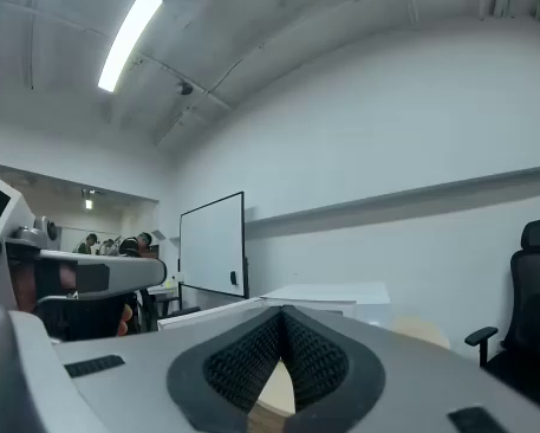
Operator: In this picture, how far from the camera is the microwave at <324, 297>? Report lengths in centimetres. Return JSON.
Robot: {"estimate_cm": 52.7}
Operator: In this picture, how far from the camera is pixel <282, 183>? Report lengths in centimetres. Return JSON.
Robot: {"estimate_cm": 147.3}
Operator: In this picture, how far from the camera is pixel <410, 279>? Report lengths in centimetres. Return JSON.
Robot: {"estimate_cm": 87.0}
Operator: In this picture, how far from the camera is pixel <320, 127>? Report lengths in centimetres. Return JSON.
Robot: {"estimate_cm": 132.1}
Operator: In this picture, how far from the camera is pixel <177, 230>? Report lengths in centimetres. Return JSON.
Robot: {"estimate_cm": 264.9}
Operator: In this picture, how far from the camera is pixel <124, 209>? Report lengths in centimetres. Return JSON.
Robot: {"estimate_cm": 361.6}
